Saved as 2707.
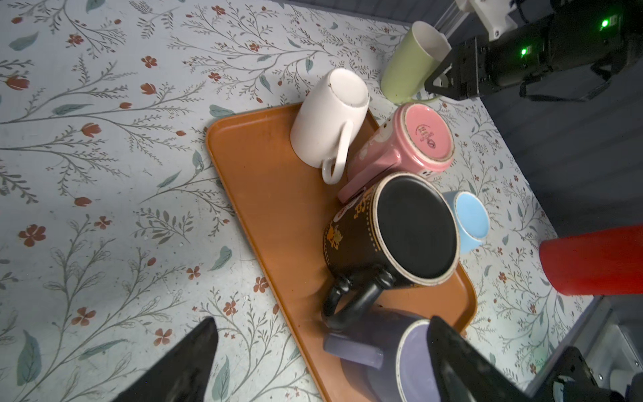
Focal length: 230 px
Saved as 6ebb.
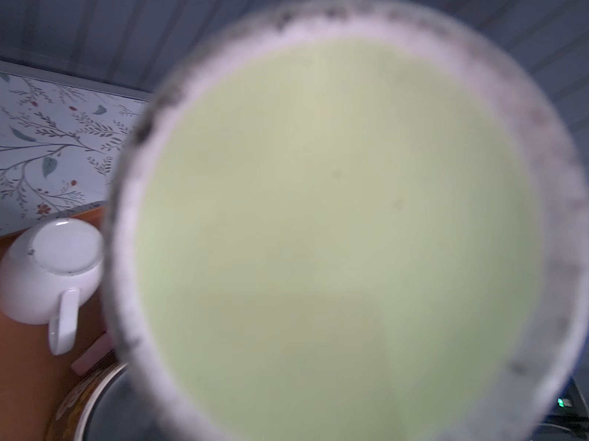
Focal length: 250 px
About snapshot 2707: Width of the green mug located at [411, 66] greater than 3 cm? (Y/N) Y.
